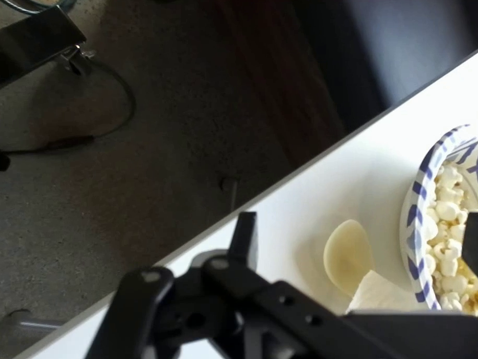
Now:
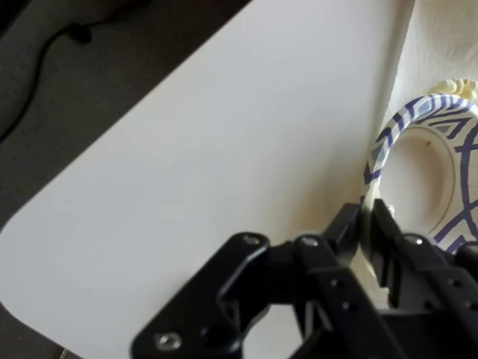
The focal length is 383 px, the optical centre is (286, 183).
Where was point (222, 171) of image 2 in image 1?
out of view
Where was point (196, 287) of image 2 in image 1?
on the gripper
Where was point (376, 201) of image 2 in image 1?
moved
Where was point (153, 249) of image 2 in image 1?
out of view
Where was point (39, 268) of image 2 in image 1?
out of view
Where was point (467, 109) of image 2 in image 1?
out of view
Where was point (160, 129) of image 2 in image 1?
out of view
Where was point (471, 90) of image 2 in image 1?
out of view
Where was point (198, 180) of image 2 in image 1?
out of view
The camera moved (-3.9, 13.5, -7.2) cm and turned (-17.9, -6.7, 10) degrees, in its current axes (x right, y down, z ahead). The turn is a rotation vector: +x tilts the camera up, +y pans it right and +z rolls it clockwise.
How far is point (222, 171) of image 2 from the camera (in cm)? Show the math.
Match in image 1: out of view, so can't triangulate
Depth ≈ 25.5 cm
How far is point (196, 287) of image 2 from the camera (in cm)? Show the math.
Match in image 1: it moves with the camera, so can't triangulate
Depth ≈ 10.3 cm
